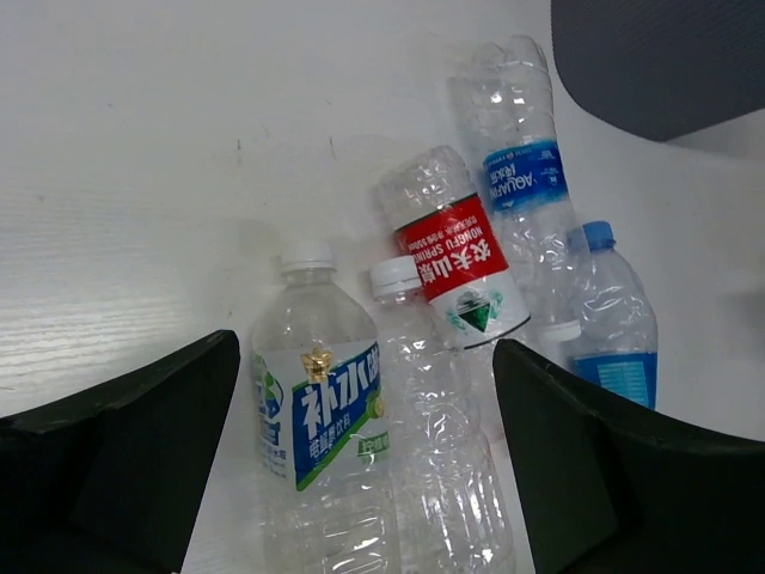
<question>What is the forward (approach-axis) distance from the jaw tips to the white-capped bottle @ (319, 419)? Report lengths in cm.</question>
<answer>2 centimetres</answer>
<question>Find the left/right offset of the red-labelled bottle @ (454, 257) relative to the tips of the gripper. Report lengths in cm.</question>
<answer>Right 5 centimetres</answer>
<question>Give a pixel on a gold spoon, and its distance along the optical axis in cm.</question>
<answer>Not found</answer>
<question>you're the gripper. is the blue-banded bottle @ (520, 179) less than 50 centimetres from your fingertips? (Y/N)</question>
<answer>Y</answer>
